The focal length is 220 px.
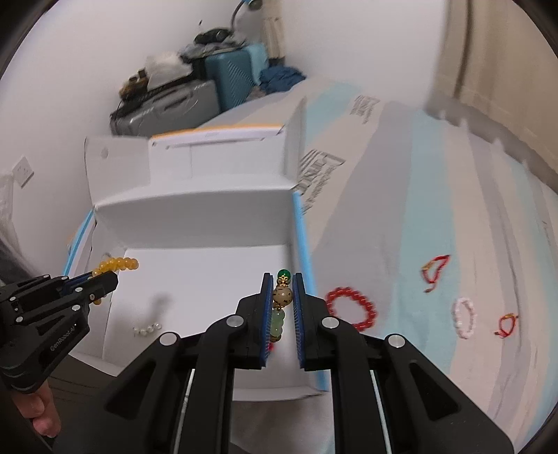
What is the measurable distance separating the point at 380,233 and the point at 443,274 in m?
0.151

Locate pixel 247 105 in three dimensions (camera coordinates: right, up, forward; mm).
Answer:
(-169, 539, 829)

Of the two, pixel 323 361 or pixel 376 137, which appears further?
pixel 376 137

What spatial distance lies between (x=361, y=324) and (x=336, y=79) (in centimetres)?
119.3

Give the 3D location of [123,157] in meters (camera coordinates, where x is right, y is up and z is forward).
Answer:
(-0.337, 0.147, 0.335)

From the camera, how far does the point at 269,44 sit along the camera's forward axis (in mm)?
821

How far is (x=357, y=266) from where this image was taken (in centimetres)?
33.5

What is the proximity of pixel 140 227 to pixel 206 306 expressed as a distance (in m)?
0.173

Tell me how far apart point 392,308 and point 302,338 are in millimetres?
278

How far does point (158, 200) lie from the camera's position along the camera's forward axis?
266 mm

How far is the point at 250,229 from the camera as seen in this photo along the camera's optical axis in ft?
1.069

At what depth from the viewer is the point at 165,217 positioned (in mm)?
291

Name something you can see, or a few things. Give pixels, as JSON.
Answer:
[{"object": "red round-bead bracelet", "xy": [352, 307]}, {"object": "small red cord bracelet", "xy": [506, 324]}, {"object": "pale pink bead bracelet", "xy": [465, 317]}]

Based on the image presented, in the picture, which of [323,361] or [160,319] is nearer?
[323,361]

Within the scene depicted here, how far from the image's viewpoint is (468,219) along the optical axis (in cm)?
40.8

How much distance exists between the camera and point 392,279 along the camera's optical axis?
0.316m

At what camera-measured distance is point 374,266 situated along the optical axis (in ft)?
1.096

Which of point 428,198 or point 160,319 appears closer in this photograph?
point 160,319
